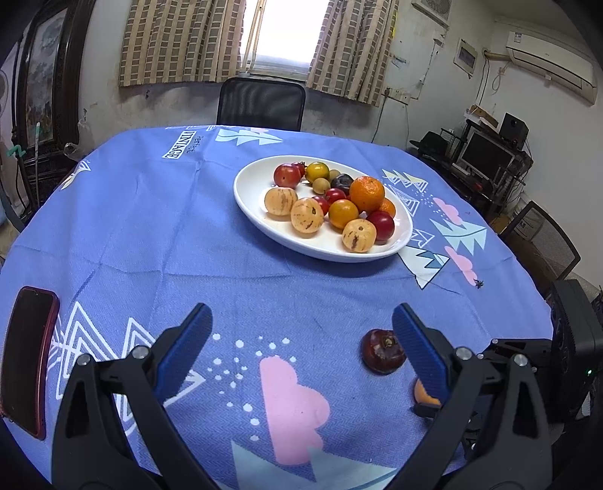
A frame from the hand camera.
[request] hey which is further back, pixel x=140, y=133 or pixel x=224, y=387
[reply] pixel x=140, y=133
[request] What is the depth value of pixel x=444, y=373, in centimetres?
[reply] 6
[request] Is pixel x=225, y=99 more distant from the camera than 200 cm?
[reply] no
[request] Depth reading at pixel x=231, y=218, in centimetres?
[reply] 28
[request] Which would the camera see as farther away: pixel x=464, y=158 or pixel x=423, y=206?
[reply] pixel x=464, y=158
